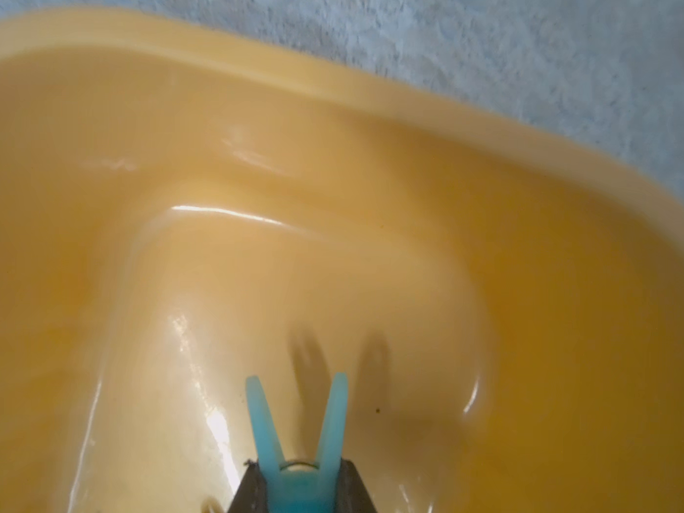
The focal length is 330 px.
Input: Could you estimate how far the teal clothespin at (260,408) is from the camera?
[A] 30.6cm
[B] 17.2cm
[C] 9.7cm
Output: C
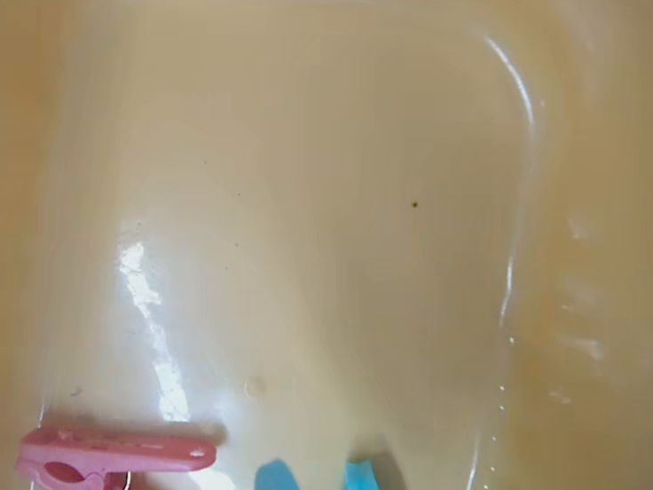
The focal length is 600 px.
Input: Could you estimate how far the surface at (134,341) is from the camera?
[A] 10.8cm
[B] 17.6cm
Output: B
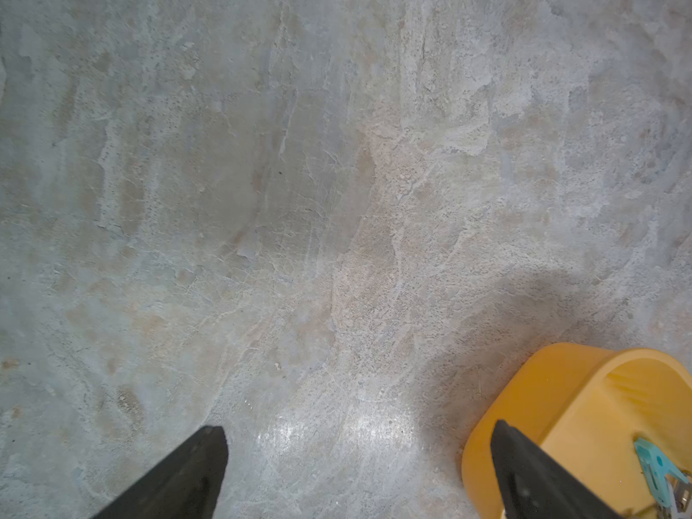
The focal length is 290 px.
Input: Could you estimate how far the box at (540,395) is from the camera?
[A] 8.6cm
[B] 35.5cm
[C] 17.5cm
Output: C
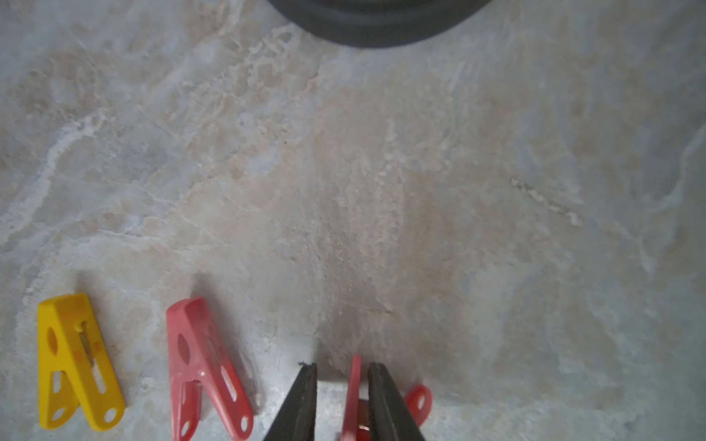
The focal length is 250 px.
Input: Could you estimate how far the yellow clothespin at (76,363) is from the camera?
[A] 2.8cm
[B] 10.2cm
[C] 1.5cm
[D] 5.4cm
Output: B
